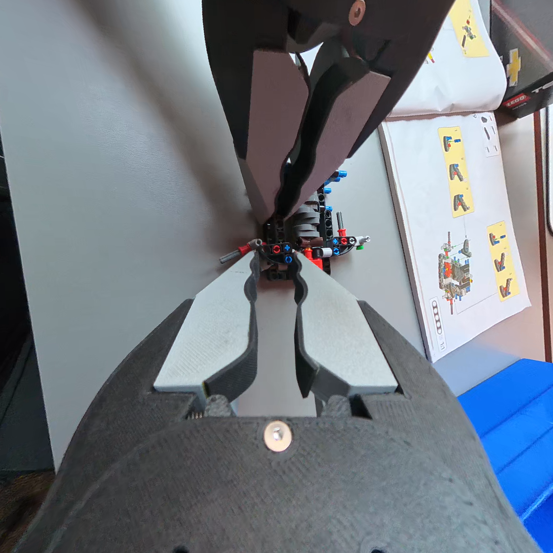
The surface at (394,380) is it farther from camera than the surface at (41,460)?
No.

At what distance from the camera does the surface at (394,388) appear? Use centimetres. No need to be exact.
6 cm.

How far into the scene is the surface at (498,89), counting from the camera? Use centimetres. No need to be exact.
27 cm.

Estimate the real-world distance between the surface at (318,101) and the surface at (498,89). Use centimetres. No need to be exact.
32 cm.

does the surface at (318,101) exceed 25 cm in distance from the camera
No.

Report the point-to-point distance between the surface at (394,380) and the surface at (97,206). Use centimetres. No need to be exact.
19 cm.

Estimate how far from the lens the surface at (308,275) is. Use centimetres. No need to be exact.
11 cm.

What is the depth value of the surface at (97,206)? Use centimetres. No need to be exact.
15 cm.

